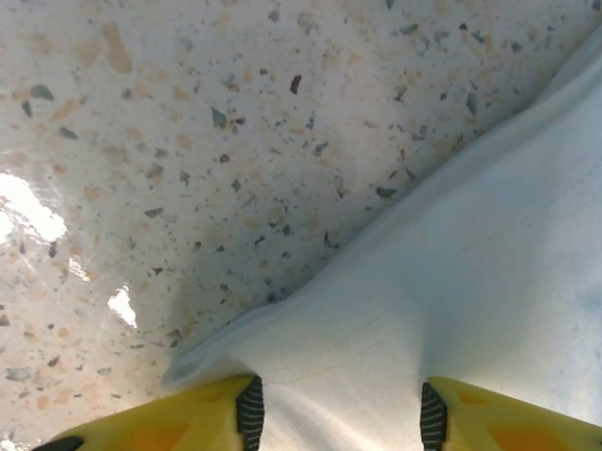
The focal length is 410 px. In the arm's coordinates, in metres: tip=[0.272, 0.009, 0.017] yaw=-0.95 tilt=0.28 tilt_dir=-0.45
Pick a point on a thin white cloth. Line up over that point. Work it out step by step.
Thin white cloth: at (512, 279)
Going straight down, the gripper lands at: (334, 386)
Gap right in the image ≈ 0.044 m
Gap up in the image ≈ 0.024 m
Image right, in the arm's axes = (cos(yaw), sin(yaw)) = (cos(-0.95), sin(-0.95)) = (0.582, -0.813)
Image up, in the arm's axes = (-sin(yaw), cos(yaw)) = (0.813, 0.582)
Move = gap right × image right + gap up × image up = 0.044 × (0.582, -0.813) + 0.024 × (0.813, 0.582) = (0.045, -0.022) m
New position = tip + move = (0.272, 0.009) + (0.045, -0.022) = (0.317, -0.013) m
Length of the move = √(0.045² + (-0.022)²) = 0.050 m
Lined up before moving (within 0.02 m)? 0.050 ≥ 0.02, so no
